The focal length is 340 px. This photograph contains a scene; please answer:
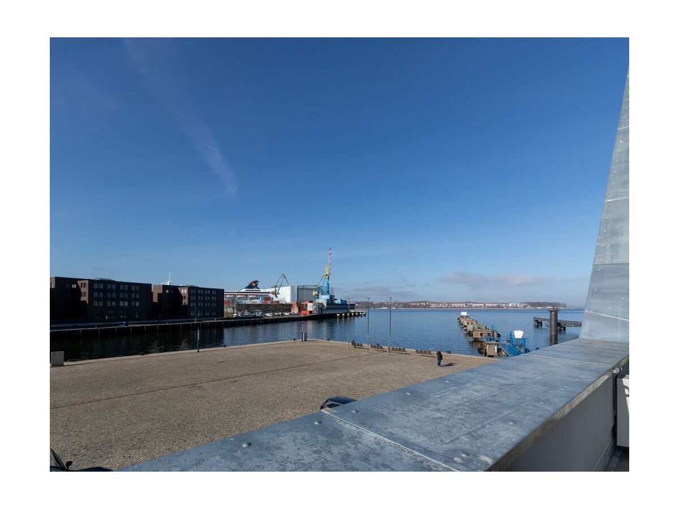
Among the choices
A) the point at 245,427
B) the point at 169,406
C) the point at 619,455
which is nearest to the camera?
the point at 619,455

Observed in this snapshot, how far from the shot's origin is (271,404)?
1270cm

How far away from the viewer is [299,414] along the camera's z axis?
37.3ft

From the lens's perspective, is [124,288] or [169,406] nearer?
[169,406]

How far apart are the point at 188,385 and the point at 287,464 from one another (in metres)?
15.8

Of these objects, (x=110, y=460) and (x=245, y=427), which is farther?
(x=245, y=427)

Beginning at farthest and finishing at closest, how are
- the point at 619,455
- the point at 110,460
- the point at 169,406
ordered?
1. the point at 169,406
2. the point at 110,460
3. the point at 619,455

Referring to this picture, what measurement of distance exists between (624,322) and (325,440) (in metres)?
9.44

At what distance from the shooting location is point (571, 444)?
4.07 meters

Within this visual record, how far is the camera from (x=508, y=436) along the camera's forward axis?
9.25 ft

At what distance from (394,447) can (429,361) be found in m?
21.1

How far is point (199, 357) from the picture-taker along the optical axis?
24359mm

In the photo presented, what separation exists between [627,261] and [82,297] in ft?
273

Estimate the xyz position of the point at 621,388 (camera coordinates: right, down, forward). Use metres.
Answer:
(4.87, 2.31, 5.90)

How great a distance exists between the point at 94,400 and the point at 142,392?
1.70m

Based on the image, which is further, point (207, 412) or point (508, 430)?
point (207, 412)

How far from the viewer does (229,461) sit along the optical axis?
2.21 metres

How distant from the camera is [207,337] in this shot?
59500mm

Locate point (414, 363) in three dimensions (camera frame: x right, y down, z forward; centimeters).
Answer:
(466, 680, 2122)

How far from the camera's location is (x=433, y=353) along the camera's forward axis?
24.6m

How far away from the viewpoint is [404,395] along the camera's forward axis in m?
3.87

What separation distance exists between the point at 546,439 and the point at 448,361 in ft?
65.5

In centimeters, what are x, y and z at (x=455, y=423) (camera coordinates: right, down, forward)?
(104, 152, 306)
